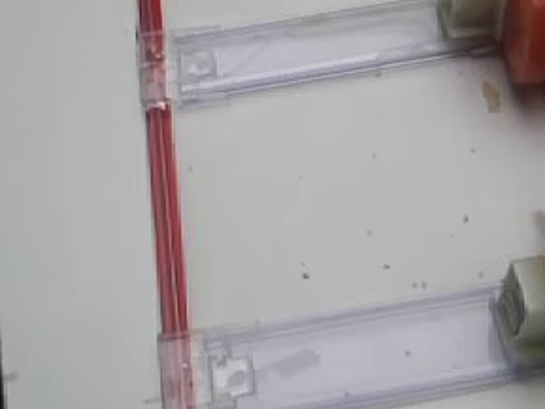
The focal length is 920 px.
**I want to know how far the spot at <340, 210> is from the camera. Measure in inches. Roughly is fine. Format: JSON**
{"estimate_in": 14}

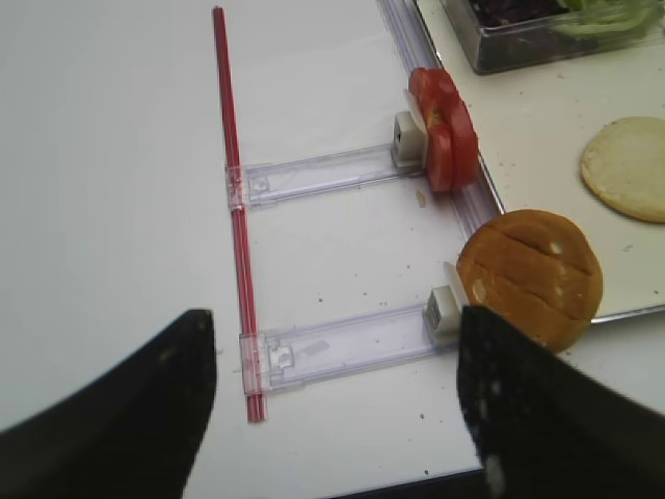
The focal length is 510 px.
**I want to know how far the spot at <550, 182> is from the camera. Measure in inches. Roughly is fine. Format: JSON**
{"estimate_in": 15}

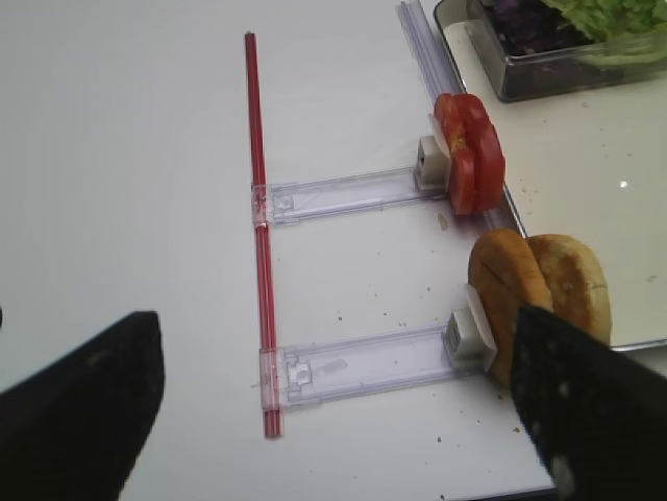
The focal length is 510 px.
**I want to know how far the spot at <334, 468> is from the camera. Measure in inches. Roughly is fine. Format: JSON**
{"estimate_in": 12}

